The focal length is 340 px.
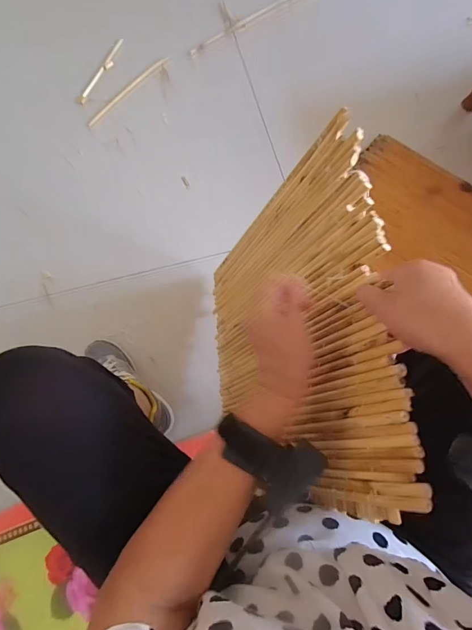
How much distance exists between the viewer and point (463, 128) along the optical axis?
3.360ft

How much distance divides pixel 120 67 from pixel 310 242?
0.91m

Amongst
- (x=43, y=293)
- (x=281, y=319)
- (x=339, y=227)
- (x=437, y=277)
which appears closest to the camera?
(x=437, y=277)

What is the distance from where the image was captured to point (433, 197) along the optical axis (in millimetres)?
904

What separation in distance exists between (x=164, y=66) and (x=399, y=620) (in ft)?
4.07

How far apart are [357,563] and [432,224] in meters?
0.88

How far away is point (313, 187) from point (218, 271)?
368 millimetres

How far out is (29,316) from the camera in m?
0.80

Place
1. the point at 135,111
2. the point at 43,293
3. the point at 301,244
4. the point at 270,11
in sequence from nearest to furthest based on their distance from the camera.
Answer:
the point at 301,244 < the point at 43,293 < the point at 135,111 < the point at 270,11

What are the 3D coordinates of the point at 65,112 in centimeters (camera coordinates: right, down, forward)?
(-48.3, -57.3, 95.4)

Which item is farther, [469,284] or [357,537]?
[469,284]

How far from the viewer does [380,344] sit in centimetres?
31.8

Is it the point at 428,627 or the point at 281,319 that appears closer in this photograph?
the point at 428,627

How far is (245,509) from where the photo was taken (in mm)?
325

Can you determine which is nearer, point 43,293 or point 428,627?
point 428,627

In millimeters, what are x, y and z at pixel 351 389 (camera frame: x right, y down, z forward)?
(115, 74, 338)

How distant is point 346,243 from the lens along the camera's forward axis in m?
0.38

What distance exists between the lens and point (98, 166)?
3.009ft

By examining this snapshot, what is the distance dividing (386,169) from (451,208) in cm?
19.8

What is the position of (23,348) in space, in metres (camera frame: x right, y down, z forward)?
(-0.208, 0.033, 0.328)

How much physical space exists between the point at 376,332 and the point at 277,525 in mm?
227

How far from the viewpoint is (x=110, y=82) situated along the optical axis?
37.95 inches

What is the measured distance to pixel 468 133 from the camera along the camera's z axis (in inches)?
40.29
